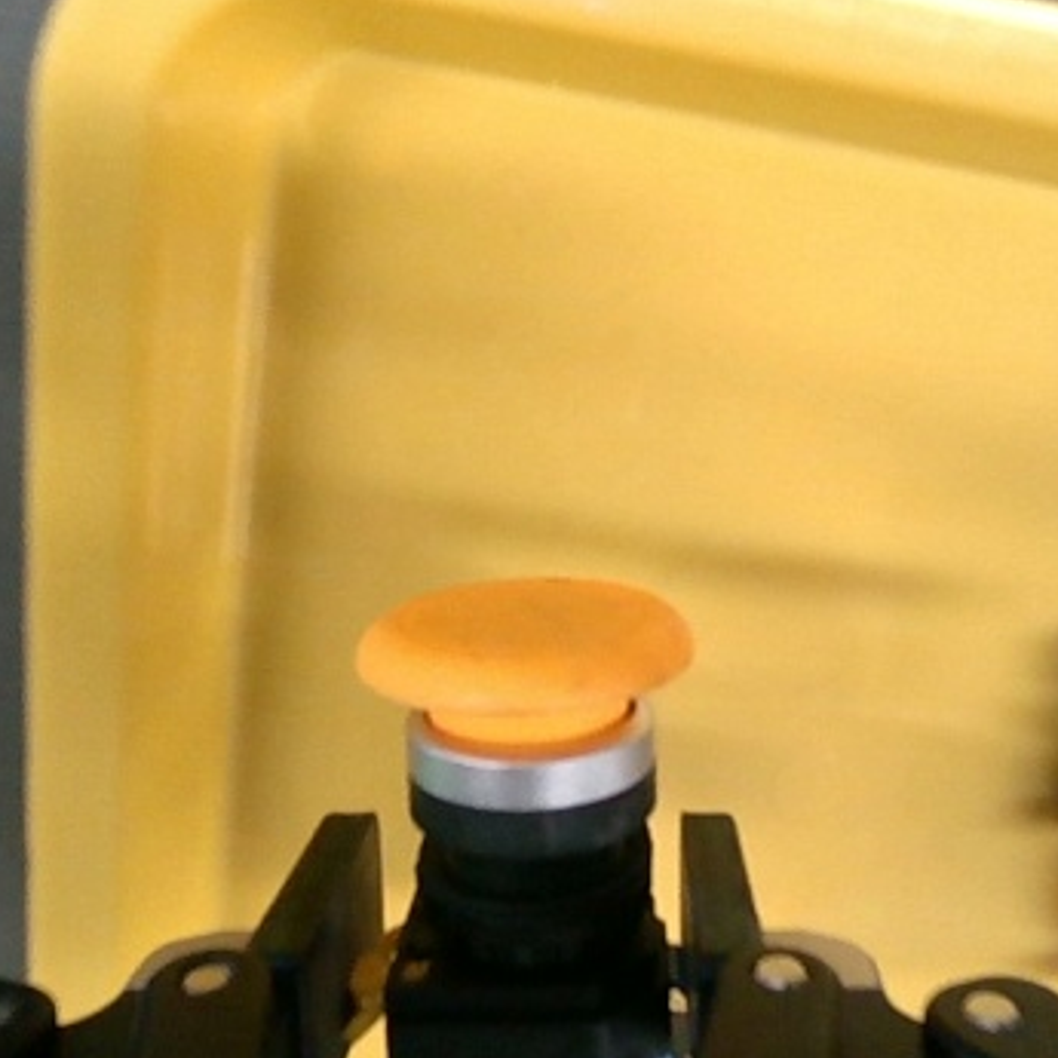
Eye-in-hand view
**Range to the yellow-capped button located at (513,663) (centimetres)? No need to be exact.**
13

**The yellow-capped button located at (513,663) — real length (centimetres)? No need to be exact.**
4

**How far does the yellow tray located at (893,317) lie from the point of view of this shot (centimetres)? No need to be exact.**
19

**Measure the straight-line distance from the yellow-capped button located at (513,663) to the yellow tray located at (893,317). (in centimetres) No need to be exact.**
9

